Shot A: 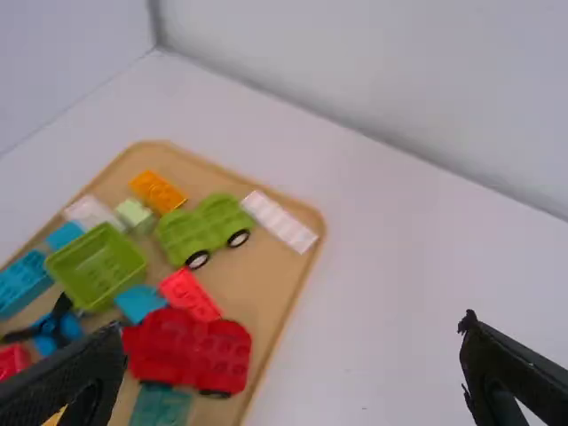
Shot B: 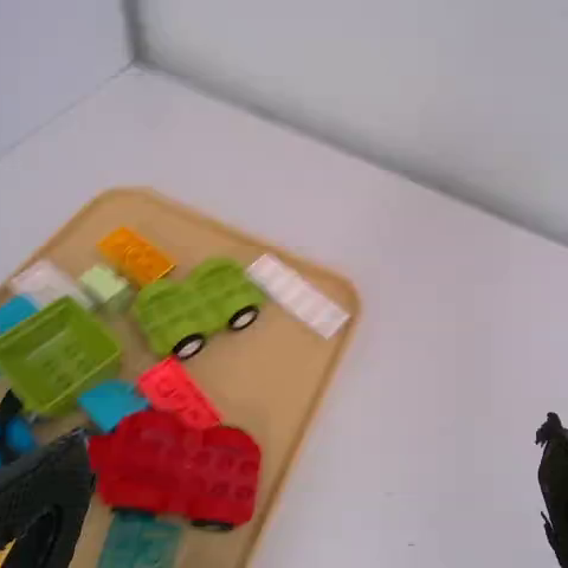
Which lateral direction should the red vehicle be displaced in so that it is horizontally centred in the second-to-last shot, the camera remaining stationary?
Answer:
right
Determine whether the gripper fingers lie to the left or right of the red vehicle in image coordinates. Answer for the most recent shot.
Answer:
right
